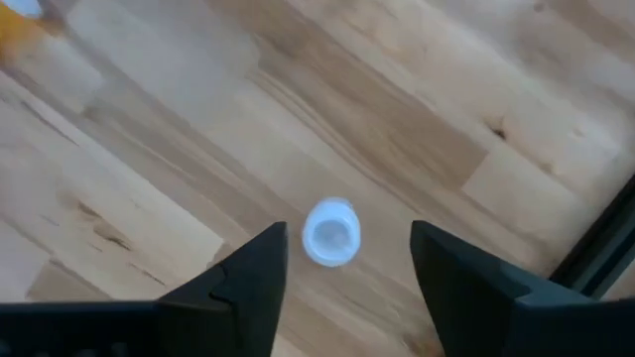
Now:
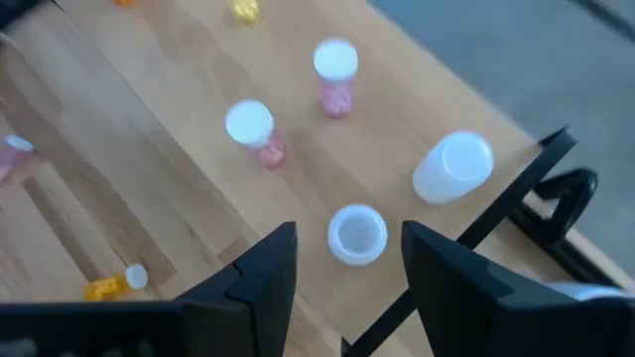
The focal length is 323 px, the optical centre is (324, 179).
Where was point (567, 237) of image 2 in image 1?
out of view
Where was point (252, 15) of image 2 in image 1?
out of view
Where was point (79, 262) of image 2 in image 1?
out of view
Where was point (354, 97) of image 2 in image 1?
out of view
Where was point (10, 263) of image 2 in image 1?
out of view
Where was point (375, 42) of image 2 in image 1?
out of view
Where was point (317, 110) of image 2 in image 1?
out of view
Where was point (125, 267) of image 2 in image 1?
out of view
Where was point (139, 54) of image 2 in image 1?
out of view
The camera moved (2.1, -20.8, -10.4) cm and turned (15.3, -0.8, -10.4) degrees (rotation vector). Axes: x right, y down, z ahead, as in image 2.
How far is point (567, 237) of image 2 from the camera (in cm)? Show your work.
Same point in image 1: out of view, so can't triangulate
Estimated depth ≈ 34.0 cm
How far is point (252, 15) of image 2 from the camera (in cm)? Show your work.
Same point in image 1: out of view, so can't triangulate
Estimated depth ≈ 26.9 cm
